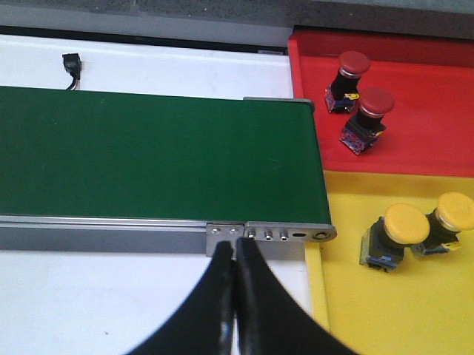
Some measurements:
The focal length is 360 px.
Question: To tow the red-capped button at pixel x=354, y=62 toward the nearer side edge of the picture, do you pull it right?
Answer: yes

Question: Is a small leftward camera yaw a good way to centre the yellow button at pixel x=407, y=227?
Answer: no

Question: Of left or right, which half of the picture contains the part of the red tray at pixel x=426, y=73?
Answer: right

